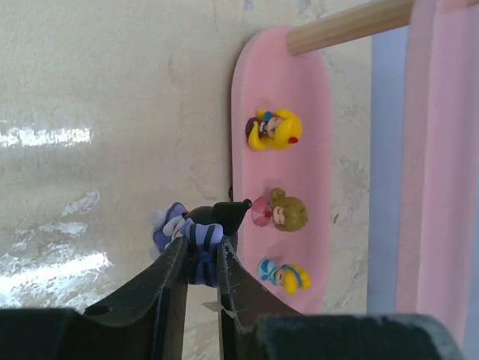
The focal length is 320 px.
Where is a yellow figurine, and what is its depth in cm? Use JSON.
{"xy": [277, 130], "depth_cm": 29.5}
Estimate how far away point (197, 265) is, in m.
0.14
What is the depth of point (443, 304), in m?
0.27
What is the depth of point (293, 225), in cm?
31.8
